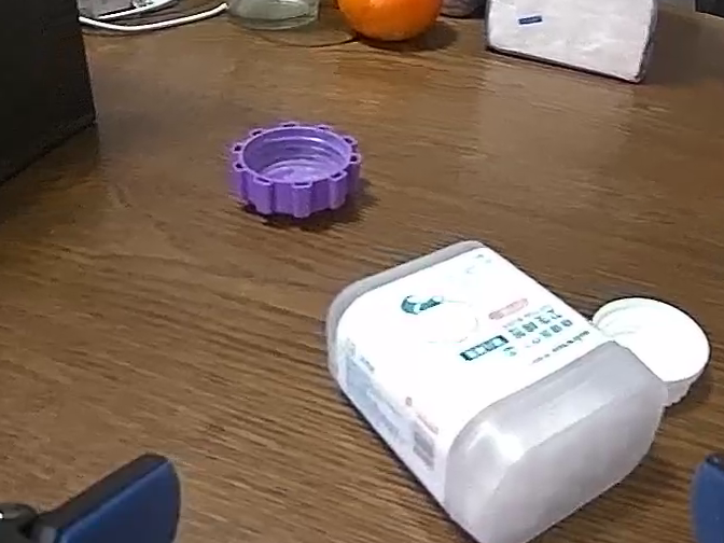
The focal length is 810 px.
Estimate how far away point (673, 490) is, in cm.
23.9
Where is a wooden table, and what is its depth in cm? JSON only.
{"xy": [14, 323], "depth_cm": 27.1}
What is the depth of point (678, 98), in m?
0.472
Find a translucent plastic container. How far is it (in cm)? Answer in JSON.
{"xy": [493, 393], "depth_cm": 20.6}
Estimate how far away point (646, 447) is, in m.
0.233
